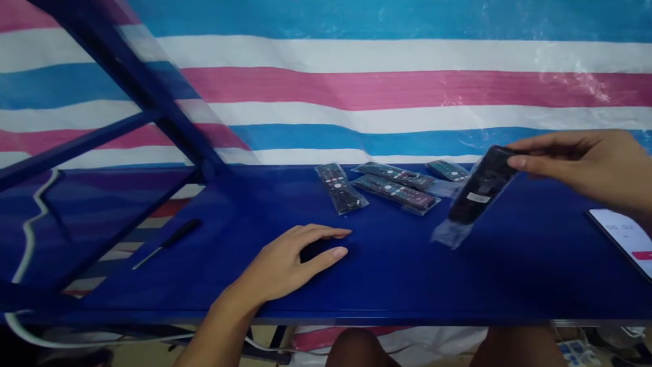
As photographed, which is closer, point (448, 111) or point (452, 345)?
point (448, 111)

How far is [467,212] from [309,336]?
1087mm

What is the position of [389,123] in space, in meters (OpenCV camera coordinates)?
(0.122, -0.153, 0.495)

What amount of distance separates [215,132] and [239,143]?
0.046 metres

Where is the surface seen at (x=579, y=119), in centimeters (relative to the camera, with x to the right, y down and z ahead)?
(49.4, -17.6, 40.5)

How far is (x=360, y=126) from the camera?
0.512m

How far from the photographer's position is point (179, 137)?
0.623m

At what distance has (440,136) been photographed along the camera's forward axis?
491 mm

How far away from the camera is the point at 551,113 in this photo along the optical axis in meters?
0.420

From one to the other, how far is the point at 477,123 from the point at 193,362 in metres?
0.601

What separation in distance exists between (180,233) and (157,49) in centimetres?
38.4

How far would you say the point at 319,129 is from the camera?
0.557 meters

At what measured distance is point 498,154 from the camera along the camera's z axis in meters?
0.234

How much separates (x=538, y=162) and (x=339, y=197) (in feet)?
1.050

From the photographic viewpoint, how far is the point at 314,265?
303 millimetres

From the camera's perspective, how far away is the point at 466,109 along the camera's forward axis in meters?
0.452

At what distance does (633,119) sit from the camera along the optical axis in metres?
0.371

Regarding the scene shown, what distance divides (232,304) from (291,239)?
0.344 feet

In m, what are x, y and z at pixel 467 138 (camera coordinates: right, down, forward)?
(0.282, -0.125, 0.477)
